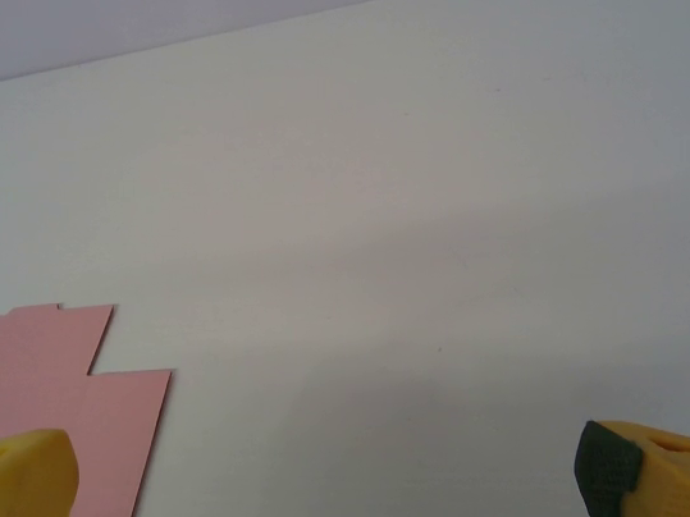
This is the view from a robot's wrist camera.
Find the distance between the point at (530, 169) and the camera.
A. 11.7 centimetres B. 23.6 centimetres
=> B
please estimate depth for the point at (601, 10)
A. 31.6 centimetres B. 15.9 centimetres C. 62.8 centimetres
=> A
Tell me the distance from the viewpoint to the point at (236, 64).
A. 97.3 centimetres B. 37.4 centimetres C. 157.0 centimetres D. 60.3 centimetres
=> B
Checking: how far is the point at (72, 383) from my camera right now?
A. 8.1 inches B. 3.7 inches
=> A
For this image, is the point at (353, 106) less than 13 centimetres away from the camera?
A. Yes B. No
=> B
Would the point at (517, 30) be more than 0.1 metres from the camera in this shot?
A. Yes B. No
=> A
